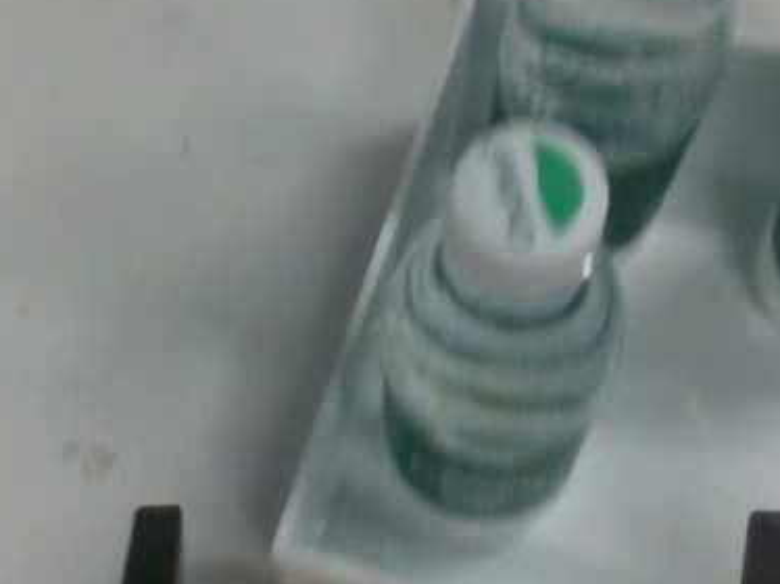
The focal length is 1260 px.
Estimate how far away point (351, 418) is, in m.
0.409
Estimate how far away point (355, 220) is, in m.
0.472
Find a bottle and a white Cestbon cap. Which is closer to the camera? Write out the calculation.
Bottle: at (618, 26), depth ~ 31.9 cm
White Cestbon cap: at (526, 209), depth ~ 25.5 cm
Comparison: 25.5 < 31.9
Closer to the camera: white Cestbon cap
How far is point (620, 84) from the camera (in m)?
0.331
